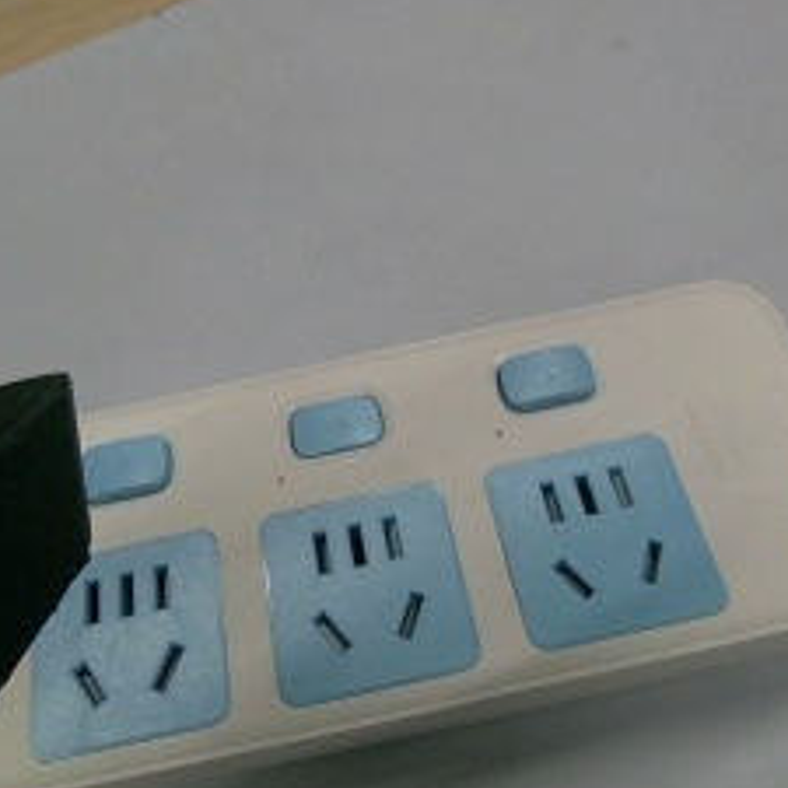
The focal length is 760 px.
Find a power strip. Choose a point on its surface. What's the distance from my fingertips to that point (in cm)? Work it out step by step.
Where the fingertips would meet: pixel (461, 443), depth ≈ 11.4 cm
Power strip: pixel (439, 534), depth ≈ 13.5 cm
Ahead = object depth - fingertip depth = 13.5 - 11.4 = 2.1 cm
Right of the fingertips ≈ -0.2 cm
Down from the fingertips ≈ 1.8 cm
Total distance = sqrt(ahead^2 + right^2 + down^2) = sqrt(2.1^2 + (-0.2)^2 + 1.8^2) = 2.8 cm
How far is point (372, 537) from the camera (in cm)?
13.6
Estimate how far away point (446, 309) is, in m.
0.196
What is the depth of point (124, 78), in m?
0.255
